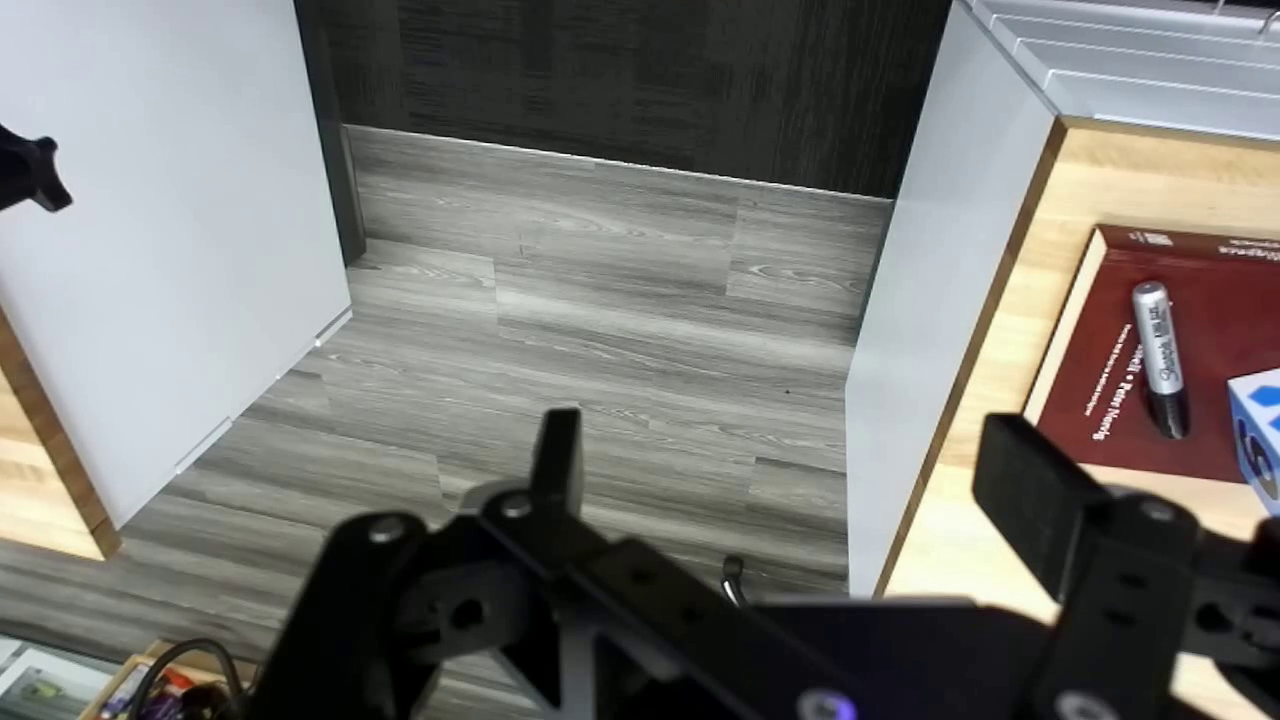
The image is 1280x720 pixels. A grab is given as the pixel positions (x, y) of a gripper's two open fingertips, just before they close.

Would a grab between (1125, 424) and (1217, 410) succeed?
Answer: No

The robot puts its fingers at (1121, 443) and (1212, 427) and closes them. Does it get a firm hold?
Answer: No

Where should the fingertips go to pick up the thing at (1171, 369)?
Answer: [[1126, 365], [1190, 351]]

